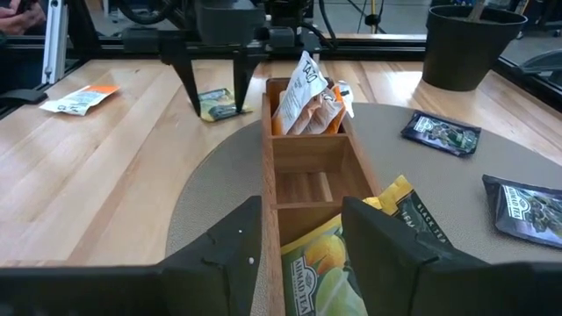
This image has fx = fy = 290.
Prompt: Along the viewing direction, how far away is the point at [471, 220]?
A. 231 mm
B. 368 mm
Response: A

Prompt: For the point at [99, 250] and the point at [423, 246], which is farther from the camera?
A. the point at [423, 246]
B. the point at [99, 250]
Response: B

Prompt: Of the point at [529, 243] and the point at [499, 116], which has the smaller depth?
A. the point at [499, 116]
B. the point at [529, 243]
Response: B

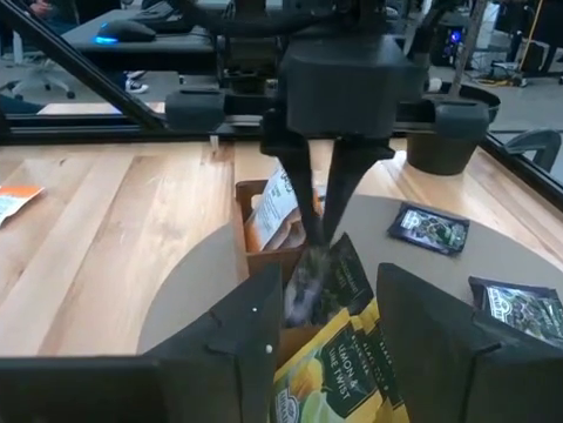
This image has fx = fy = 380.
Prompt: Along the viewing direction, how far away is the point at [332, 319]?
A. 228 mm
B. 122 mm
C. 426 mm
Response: A

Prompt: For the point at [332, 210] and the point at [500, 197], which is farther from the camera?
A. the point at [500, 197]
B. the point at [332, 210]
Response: A

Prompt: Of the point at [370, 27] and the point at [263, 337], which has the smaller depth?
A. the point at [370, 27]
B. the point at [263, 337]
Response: B

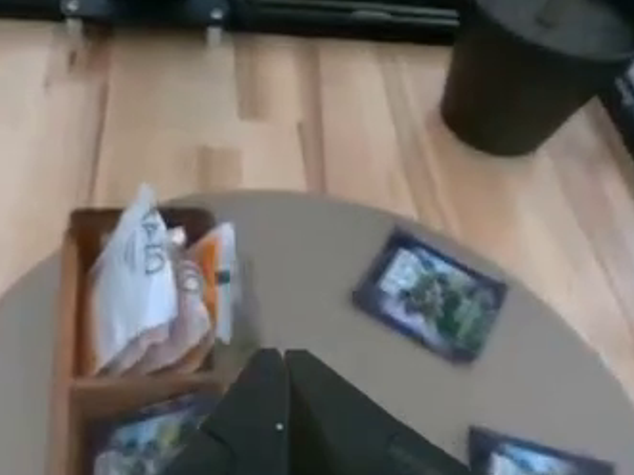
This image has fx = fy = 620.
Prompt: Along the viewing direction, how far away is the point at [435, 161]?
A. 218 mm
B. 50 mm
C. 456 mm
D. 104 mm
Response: C

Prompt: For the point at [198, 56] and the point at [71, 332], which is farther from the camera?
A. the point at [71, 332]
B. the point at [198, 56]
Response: B

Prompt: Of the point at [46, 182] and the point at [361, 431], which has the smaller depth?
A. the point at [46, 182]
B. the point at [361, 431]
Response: B

